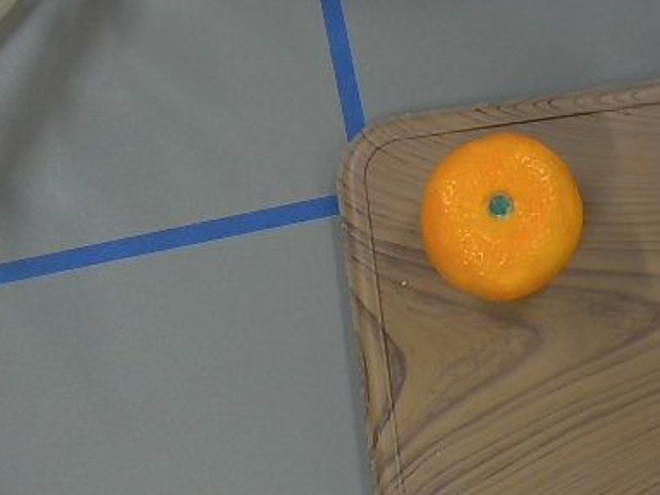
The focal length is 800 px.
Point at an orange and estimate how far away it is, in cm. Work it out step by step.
Pixel: (499, 201)
Edge pixels: (501, 133), (501, 299)
Size in pixels = 299 - 133 = 166 px
Real size: about 7.1 cm
Depth = focal length * real size / size in pixels = 800 * 7.1 / 166 = 34.2 cm
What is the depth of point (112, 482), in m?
0.382
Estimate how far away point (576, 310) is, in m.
0.377
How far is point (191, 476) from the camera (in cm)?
38.1
